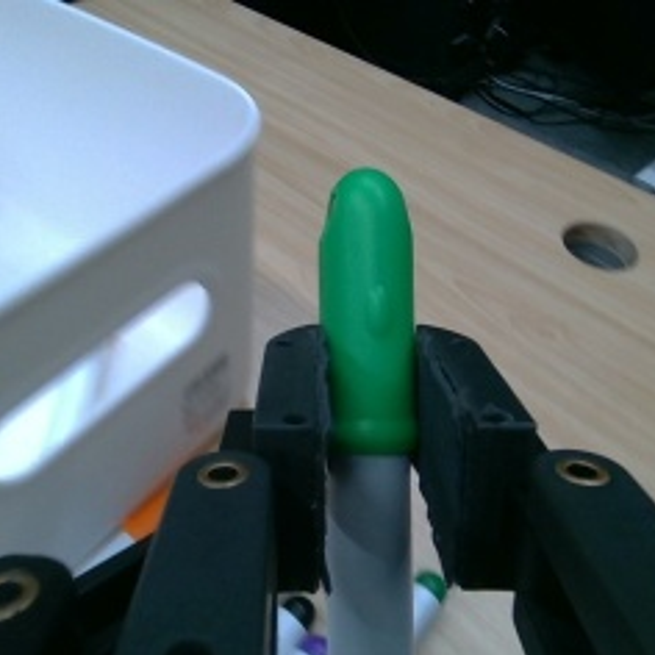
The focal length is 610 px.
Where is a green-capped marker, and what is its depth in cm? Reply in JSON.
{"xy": [367, 326], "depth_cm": 9.8}
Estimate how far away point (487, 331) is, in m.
0.337
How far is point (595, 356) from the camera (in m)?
0.330
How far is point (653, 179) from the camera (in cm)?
161.1
